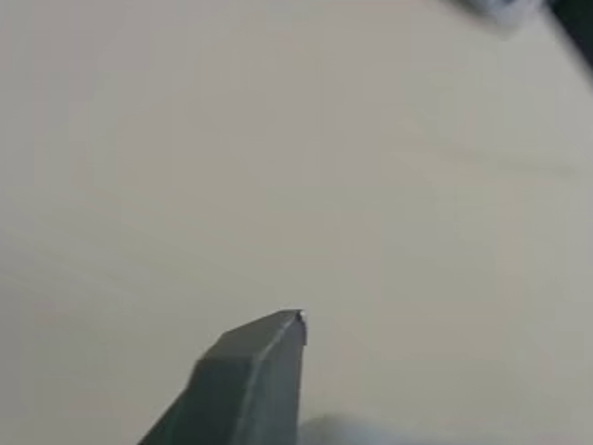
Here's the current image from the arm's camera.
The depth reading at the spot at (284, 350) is 0.086 m.
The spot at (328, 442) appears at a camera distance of 0.191 m.
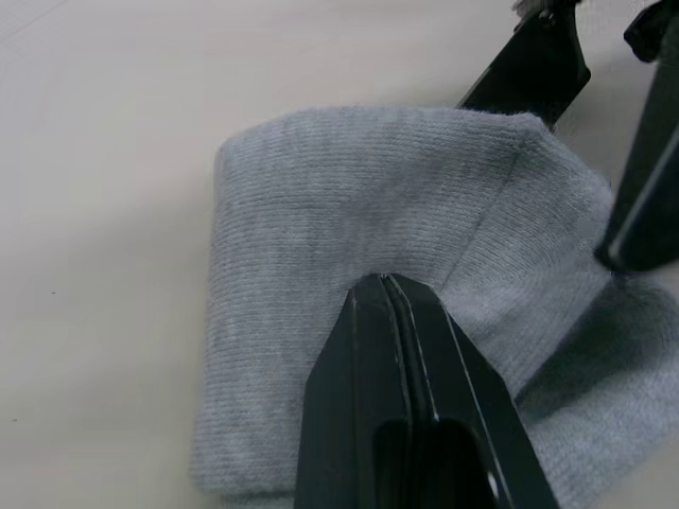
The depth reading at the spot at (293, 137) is 0.089 m.
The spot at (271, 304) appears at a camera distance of 0.088 m.
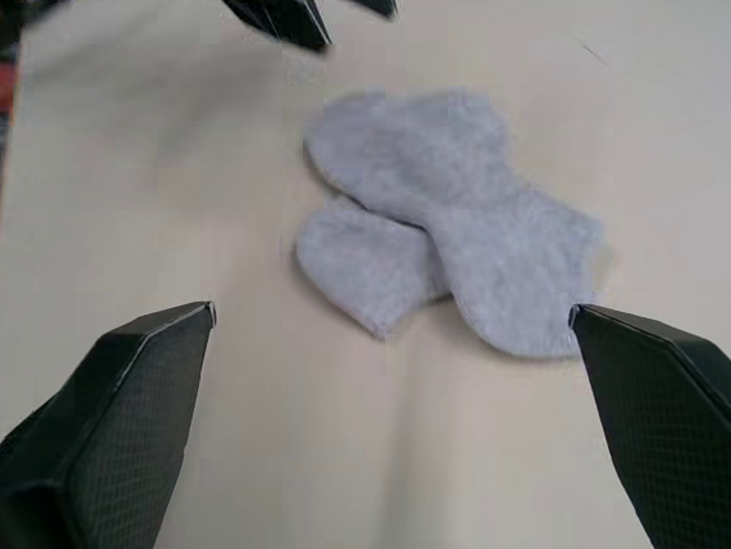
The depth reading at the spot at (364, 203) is 0.236 m.
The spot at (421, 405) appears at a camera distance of 0.181 m.
